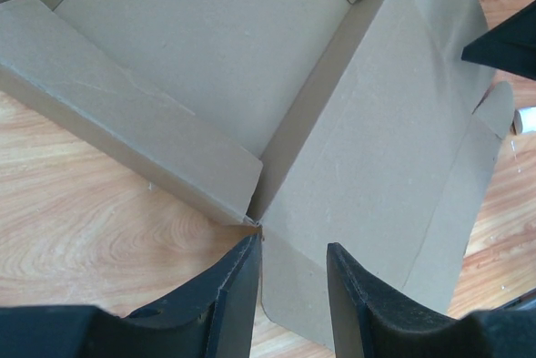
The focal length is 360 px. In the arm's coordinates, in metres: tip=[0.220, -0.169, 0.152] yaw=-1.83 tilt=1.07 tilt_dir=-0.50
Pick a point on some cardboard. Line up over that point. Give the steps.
Cardboard: at (49, 66)
Spot straight below the gripper: (218, 248)
Offset right in the image ≈ -0.113 m
Offset up in the image ≈ 0.093 m
Image right, in the arm's axes = (cos(yaw), sin(yaw)) = (cos(-1.83), sin(-1.83)) = (-0.256, -0.967)
Image up, in the arm's axes = (-sin(yaw), cos(yaw)) = (0.967, -0.256)
Move = offset right × image right + offset up × image up = -0.113 × (-0.256, -0.967) + 0.093 × (0.967, -0.256) = (0.119, 0.085) m
Goal = tip + move = (0.220, -0.169) + (0.119, 0.085) = (0.339, -0.084) m
Distance to move = √(0.119² + 0.085²) = 0.146 m
Already lined up (within 0.02 m)? 0.146 ≥ 0.02, so no
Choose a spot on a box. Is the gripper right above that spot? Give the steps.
Box: at (377, 158)
Spot straight below the gripper: (218, 248)
Offset right in the image ≈ 0.122 m
Offset up in the image ≈ 0.079 m
Image right, in the arm's axes = (cos(yaw), sin(yaw)) = (cos(-1.83), sin(-1.83)) = (-0.256, -0.967)
Image up, in the arm's axes = (-sin(yaw), cos(yaw)) = (0.967, -0.256)
Move = offset right × image right + offset up × image up = 0.122 × (-0.256, -0.967) + 0.079 × (0.967, -0.256) = (0.045, -0.138) m
Goal = tip + move = (0.220, -0.169) + (0.045, -0.138) = (0.265, -0.307) m
Distance to move = √(0.045² + (-0.138)²) = 0.145 m
Lined up (within 0.02 m)? 0.145 ≥ 0.02, so no
